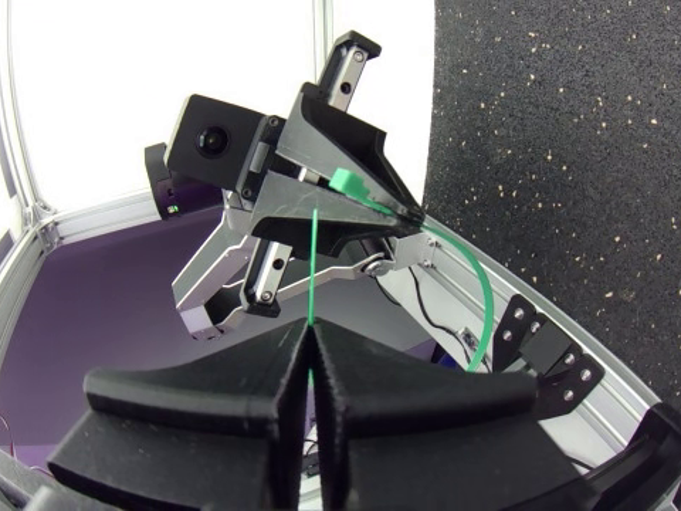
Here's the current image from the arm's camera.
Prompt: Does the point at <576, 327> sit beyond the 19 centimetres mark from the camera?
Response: Yes.

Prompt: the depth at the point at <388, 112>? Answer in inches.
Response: 21.5 inches.

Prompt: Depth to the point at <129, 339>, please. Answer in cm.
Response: 123.9 centimetres.

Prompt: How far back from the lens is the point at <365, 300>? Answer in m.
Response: 1.756 metres.

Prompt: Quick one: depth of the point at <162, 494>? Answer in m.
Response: 0.027 metres.

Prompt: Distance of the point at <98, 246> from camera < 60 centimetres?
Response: No.

